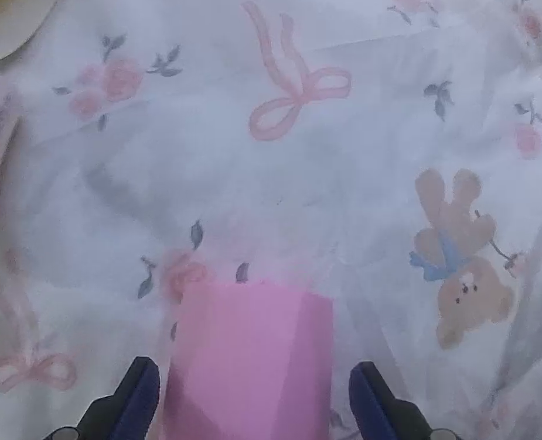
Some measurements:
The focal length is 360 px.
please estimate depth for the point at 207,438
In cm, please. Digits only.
9.1
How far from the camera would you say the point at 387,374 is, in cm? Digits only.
14.2
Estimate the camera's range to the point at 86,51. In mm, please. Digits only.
134
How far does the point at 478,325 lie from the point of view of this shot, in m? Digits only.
0.144
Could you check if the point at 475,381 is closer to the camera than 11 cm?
no
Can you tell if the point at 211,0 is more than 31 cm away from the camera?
no
